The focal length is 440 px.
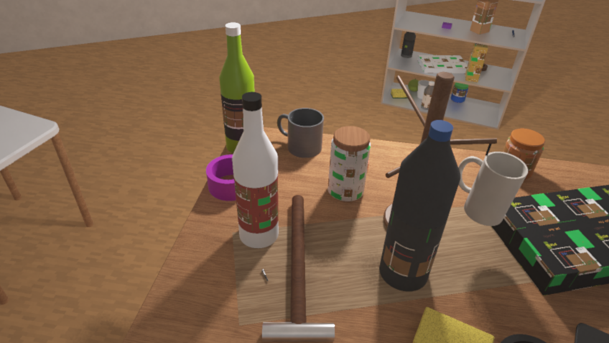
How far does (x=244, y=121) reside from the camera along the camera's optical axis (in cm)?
68.2

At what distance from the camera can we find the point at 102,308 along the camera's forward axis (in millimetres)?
1429

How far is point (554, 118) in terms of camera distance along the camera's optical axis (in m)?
2.454

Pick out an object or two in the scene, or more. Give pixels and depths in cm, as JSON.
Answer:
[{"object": "bottle", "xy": [420, 210], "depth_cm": 63.7}, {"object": "jar", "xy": [348, 163], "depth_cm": 86.0}]

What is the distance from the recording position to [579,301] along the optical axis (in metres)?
0.749

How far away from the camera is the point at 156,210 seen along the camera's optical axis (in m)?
1.791

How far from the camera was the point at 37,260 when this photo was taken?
1574mm

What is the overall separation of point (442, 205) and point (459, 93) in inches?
80.80

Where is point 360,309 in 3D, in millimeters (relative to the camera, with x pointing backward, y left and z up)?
(-725, -92, -229)

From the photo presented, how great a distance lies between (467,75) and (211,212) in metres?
1.810

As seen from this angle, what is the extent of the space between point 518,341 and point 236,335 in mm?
421

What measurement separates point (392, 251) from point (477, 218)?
175 mm

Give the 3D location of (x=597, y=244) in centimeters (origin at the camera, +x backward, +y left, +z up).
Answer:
(-78.0, -52.4, -13.1)

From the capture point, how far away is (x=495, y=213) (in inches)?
29.54

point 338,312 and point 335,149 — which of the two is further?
point 335,149

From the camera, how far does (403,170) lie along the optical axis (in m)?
0.635

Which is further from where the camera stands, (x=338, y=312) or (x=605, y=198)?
(x=605, y=198)

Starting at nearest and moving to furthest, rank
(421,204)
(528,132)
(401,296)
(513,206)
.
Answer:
(421,204) < (401,296) < (513,206) < (528,132)
